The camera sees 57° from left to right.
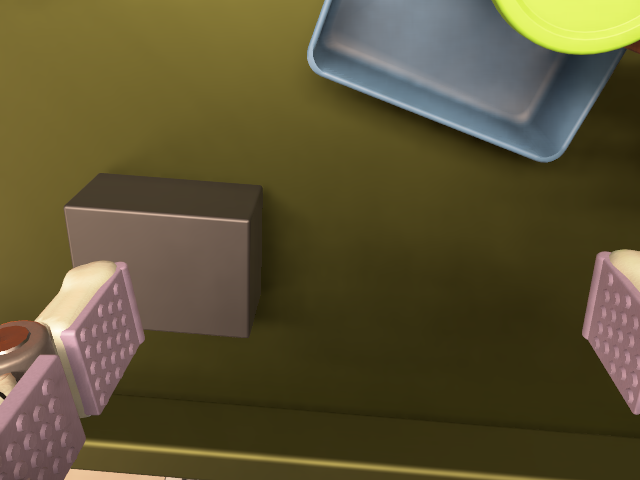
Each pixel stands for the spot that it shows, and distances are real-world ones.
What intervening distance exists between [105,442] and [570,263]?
32.4 cm

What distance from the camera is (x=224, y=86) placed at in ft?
1.068

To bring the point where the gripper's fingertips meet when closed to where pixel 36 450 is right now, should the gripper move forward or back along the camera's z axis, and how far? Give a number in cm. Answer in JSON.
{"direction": "back", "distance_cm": 3.9}

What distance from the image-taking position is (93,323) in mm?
121

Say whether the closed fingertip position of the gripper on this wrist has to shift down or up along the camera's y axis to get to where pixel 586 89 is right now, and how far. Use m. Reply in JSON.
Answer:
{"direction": "up", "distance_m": 0.083}

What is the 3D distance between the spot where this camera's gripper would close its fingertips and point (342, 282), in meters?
0.242

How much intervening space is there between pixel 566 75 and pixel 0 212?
34.1 cm

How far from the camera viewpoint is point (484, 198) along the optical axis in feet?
1.143

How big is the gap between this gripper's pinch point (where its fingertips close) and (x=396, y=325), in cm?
26.2

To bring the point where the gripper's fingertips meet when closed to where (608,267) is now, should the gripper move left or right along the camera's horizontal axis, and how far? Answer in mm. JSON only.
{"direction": "right", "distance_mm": 53}

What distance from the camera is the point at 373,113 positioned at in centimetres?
32.8

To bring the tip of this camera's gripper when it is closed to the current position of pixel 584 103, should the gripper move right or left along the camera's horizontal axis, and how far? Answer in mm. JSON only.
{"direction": "right", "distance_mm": 113}

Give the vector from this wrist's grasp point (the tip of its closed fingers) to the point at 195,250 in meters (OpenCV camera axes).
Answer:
(-0.076, -0.007, 0.178)

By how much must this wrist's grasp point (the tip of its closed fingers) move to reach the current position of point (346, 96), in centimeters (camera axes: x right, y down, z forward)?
(0.6, -9.3, 18.5)

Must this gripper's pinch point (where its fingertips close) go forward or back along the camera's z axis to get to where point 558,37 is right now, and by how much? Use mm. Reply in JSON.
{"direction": "forward", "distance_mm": 49}

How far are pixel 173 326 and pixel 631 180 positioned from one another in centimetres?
27.9

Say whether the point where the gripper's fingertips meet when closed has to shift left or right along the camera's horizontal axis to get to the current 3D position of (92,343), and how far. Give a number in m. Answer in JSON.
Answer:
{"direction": "left", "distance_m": 0.055}

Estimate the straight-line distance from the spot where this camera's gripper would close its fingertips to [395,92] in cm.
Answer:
16.7

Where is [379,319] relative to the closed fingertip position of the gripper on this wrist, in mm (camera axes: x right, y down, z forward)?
(31, 40, 253)

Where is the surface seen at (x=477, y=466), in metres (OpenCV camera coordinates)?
(0.105, 0.152, 0.392)
